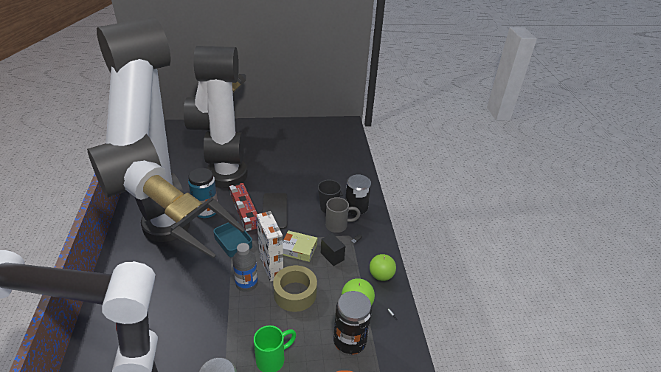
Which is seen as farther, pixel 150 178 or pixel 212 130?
pixel 212 130

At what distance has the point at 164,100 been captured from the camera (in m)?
1.831

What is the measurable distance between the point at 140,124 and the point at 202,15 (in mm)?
818

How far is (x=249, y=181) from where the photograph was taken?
5.285ft

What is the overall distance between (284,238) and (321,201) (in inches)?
7.07

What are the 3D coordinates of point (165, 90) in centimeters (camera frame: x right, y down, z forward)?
(-61.8, -35.8, 180.4)

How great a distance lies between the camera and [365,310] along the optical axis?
1057 mm

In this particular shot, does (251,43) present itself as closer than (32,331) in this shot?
No

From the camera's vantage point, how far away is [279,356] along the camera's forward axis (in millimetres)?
1063

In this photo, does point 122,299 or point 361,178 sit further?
point 361,178

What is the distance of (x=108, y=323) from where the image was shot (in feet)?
3.844

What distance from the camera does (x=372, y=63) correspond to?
282.5 centimetres

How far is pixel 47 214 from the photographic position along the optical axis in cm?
236.7

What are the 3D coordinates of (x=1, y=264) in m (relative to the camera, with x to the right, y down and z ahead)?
(-0.676, 0.162, 0.989)

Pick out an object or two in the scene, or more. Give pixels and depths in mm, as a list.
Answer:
- jar [352,322]: 1052 mm
- box [244,206]: 1461 mm
- mug [271,342]: 1119 mm

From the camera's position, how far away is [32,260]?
7.016ft

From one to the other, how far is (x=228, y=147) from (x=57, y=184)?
1.534m

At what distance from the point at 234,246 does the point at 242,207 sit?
131 millimetres
